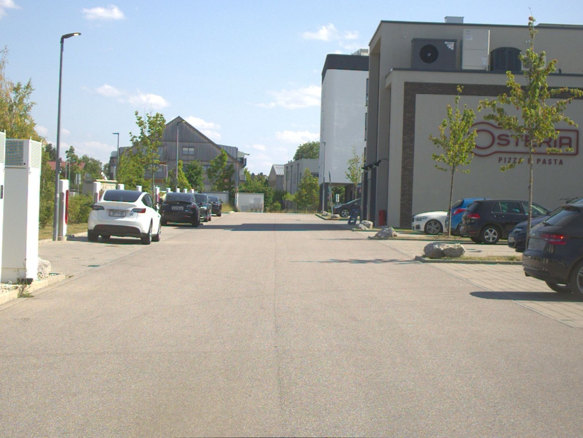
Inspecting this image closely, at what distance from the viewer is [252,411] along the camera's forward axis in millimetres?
8817

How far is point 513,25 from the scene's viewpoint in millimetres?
57863

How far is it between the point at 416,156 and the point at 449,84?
3.39m

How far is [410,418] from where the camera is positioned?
28.4 ft

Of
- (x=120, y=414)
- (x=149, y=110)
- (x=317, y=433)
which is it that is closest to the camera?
(x=317, y=433)

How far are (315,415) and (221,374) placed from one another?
208 centimetres

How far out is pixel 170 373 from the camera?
10.6m

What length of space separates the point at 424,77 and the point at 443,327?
4116 centimetres

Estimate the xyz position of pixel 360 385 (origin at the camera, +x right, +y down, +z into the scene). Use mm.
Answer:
(559, 1329, 10079)

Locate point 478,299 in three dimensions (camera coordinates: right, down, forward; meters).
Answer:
(2.64, 1.13, 17.68)

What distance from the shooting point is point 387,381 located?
10.2 metres

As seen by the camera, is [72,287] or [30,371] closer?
[30,371]

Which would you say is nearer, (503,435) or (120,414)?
(503,435)

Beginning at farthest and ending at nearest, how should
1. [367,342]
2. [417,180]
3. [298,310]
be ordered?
[417,180]
[298,310]
[367,342]

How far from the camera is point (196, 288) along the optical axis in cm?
1982

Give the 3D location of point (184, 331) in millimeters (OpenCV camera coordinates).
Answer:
(-1167, 1222, 13666)

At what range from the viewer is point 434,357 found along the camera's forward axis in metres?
11.7

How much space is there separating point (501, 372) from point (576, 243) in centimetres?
738

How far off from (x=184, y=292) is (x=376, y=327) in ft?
18.4

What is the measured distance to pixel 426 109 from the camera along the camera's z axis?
178 ft

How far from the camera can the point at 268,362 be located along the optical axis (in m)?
11.2

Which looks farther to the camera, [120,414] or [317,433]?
[120,414]

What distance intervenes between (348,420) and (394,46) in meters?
50.2
